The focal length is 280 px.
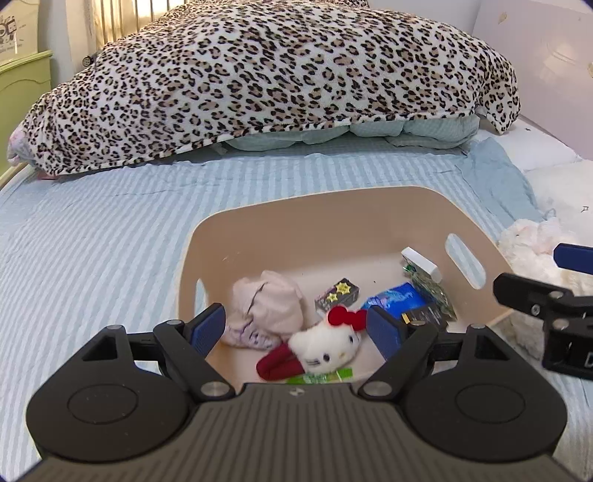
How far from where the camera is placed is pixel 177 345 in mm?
79

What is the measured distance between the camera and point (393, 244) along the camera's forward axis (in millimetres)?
365

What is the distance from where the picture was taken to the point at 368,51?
1.544 feet

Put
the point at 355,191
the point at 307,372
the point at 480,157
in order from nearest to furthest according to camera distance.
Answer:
the point at 307,372 < the point at 355,191 < the point at 480,157

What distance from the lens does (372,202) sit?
1.069ft

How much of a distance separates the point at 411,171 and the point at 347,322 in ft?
1.406

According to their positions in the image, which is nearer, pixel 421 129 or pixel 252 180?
pixel 252 180

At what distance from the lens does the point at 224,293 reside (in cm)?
31.3

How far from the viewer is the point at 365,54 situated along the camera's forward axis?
47.4 cm

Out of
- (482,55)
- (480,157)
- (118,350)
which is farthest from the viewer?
(480,157)

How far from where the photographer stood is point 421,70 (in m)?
0.490

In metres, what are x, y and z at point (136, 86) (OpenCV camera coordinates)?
(-0.377, -0.362, 0.494)

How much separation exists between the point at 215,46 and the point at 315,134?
315mm

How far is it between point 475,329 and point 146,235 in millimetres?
459

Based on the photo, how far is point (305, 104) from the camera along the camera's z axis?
21.04 inches

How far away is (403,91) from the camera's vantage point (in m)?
0.522

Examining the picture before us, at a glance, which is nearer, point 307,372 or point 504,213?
point 307,372

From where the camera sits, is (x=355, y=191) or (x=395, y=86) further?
(x=395, y=86)

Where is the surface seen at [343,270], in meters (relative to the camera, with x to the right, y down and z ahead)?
(0.062, 0.038, 0.366)

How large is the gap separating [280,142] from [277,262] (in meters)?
0.378

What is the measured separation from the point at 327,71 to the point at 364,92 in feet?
0.311

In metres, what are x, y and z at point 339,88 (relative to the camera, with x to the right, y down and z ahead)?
(0.089, -0.323, 0.516)

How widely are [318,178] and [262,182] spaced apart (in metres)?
0.112
